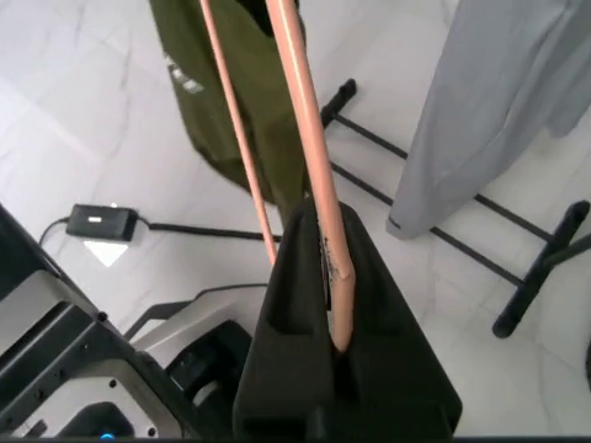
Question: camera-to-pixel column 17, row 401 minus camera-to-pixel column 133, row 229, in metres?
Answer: Depth difference is -0.816 meters.

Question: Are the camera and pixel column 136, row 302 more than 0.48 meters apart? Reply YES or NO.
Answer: YES

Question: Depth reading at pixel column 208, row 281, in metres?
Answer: That's 1.109 meters.

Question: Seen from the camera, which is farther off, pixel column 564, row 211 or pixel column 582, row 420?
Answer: Pixel column 564, row 211 is farther.

